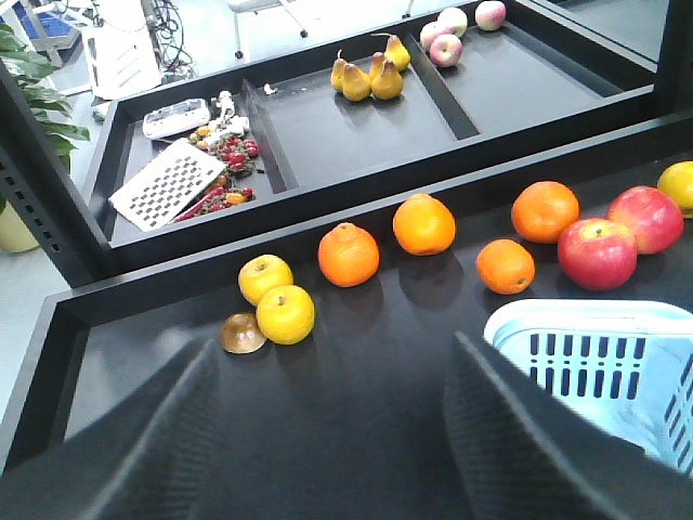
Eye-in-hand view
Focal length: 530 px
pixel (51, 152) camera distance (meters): 0.778
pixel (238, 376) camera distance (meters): 0.730
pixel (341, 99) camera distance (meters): 1.342
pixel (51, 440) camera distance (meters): 0.709
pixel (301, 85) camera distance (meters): 1.461
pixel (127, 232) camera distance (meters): 1.059
